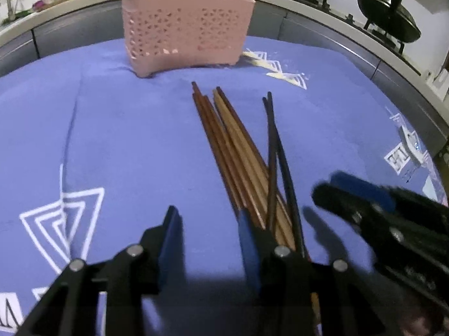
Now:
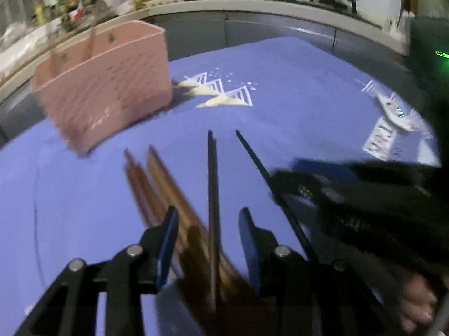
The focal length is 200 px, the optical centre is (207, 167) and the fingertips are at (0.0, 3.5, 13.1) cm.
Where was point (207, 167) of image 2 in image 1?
[268, 118]
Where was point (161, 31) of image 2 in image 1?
out of view
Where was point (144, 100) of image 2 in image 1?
[217, 50]
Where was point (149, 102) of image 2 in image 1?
[221, 54]
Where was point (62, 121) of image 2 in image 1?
[137, 37]
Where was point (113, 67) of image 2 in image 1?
[205, 10]
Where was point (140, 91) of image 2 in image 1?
[217, 41]
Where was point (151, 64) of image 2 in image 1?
[236, 23]
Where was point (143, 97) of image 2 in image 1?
[218, 47]
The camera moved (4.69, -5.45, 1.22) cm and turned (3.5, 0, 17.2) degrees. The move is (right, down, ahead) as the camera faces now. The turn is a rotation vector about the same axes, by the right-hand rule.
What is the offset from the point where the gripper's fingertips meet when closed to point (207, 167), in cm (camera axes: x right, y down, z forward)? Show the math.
Same point in image 1: (268, 118)
Lens distortion: small
With the camera's turn undone = (268, 118) rotated by (-3.5, 0, -17.2) degrees = (252, 115)
Disparity in y = 115 - 167 = -52 px
Pixels from centre = 115 - 167 = -52 px
Depth = (focal length · move down - pixels from centre · move ahead) / disparity = (200 · (-5.45) - (-52) · 1.22) / (-52) = (-1090 - (-63.44)) / (-52) = -1026.56 / (-52) = 19.7 cm
Right of the camera = (x - centre x) · depth / focal length = (207 - 207) · 19.7 / 200 = 0.0 cm
Down from the camera = (y - centre y) · depth / focal length = (167 - 167) · 19.7 / 200 = 0.0 cm
From the fingertips = (right, down, depth) - fingertips = (0.0, 0.0, 19.7) - (0.0, 3.5, 13.1) = (0.0, -3.5, 6.6) cm
If I closed now, would that point be between the fingertips? no
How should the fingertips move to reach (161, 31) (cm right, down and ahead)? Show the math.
Same point in image 1: out of view, so can't triangulate
Depth by eye ≈ 19.1 cm
Right of the camera ≈ -5.5 cm
Down from the camera ≈ -16.2 cm
From the fingertips = (right, down, depth) - fingertips = (-5.5, -16.2, 19.1) - (0.0, 3.5, 13.1) = (-5.5, -19.7, 6.0) cm
If I closed now, would that point be between the fingertips? no
